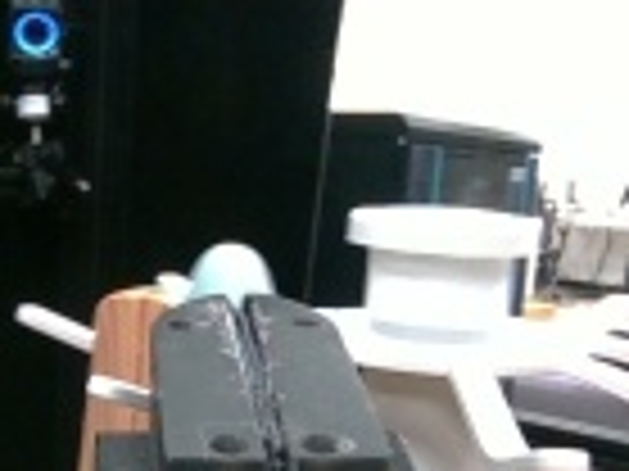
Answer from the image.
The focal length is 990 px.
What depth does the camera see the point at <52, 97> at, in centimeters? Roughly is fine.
The z-distance from the camera to the point at <52, 97> is 134 centimeters.
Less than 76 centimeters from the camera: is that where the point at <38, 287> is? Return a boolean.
False
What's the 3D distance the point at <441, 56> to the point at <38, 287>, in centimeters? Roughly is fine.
A straight line from the point at <441, 56> to the point at <38, 287> would be 406 centimeters long.
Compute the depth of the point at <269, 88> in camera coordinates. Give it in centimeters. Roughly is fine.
The range from the camera to the point at <269, 88> is 135 centimeters.
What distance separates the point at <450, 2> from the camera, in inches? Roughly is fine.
The camera sees the point at <450, 2> at a depth of 204 inches.
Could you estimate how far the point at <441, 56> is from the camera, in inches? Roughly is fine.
The distance from the camera to the point at <441, 56> is 205 inches.
